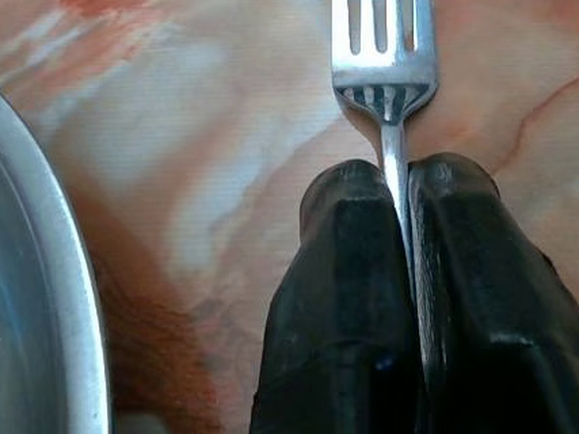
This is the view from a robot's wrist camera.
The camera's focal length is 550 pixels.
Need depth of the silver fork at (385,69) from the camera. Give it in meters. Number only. 0.121
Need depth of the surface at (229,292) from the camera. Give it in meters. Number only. 0.103
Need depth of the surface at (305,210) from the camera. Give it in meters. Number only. 0.104
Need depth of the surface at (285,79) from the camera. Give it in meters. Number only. 0.122
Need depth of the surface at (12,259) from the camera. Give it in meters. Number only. 0.094
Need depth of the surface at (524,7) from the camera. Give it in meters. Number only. 0.124
